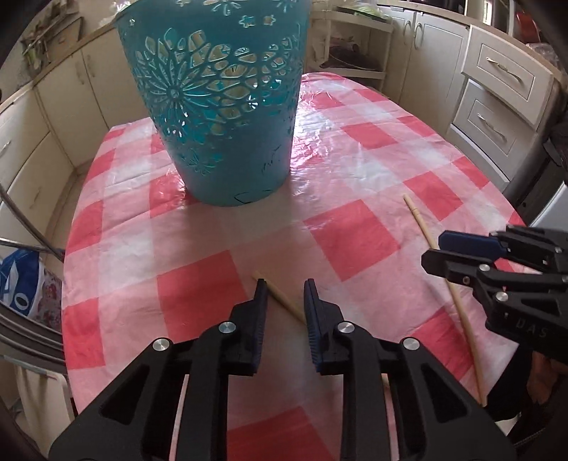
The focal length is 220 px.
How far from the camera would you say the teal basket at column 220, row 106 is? roughly 3.8 in
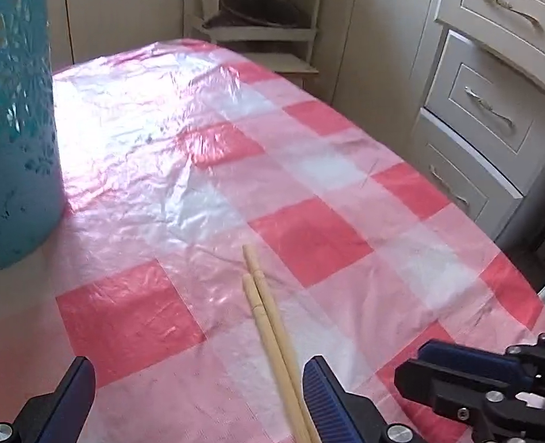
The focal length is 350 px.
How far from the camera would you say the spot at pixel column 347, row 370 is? roughly 5.9 in
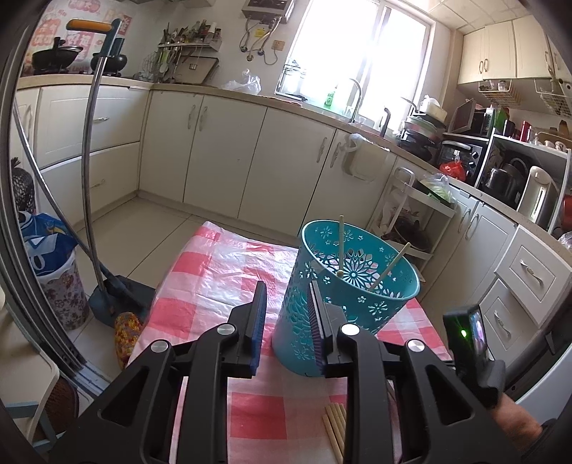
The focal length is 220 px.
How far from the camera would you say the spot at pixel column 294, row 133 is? roughly 41.6 in
